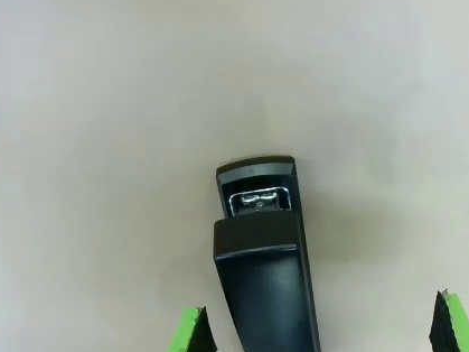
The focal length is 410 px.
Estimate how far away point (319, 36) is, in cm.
15.4
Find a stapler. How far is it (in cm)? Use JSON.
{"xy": [266, 295], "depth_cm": 13.4}
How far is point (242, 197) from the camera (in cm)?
16.9
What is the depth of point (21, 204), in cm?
17.5
